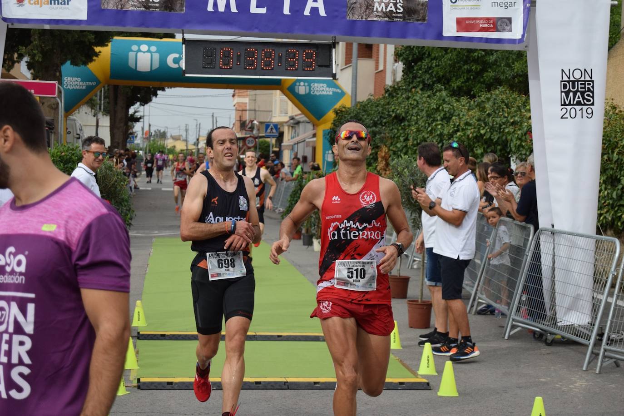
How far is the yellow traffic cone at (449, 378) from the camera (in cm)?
671.9
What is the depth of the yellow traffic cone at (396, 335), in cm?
850.0
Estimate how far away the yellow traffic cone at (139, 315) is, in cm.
914.8
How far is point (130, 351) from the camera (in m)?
7.18
